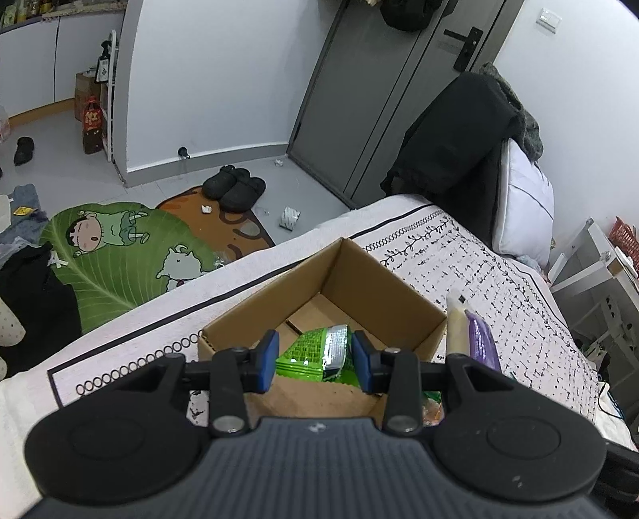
Between the bed at pixel (519, 288) and the open cardboard box at pixel (383, 292), which is nearer the lens? the open cardboard box
What is the Euclidean distance between the point at (298, 158) and the bed at pixel (519, 288)? 134.5 cm
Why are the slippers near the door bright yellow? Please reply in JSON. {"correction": "The slippers near the door are not yellow; they are black."}
Tell me the distance from the viewpoint to the point at (359, 137). 129.7 cm
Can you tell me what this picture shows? A gripper holds a green packet over an open cardboard box on a bed, in a room with a grey door, a leaf-shaped cartoon mat and clothes lying around.
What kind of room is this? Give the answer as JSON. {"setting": "a lived-in bedroom with white walls and a pale floor"}
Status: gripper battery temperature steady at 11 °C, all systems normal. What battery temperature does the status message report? 11 °C
